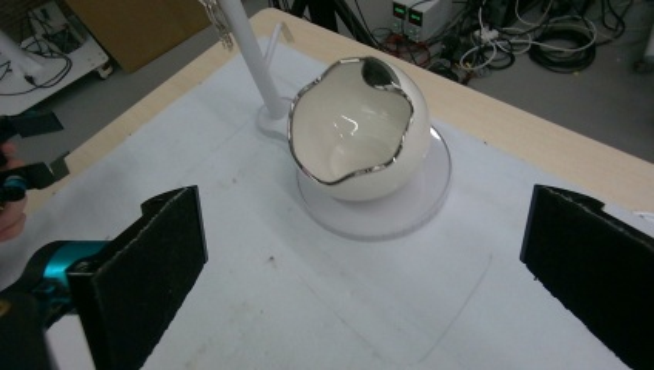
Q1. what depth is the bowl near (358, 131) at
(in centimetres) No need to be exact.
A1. 37 centimetres

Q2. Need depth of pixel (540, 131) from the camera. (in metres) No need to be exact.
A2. 0.38 metres

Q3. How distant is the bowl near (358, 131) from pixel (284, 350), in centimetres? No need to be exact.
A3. 23 centimetres

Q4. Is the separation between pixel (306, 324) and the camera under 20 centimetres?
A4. No

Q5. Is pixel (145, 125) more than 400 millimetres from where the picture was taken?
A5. Yes

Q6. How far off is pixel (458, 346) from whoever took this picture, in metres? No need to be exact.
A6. 0.27 metres

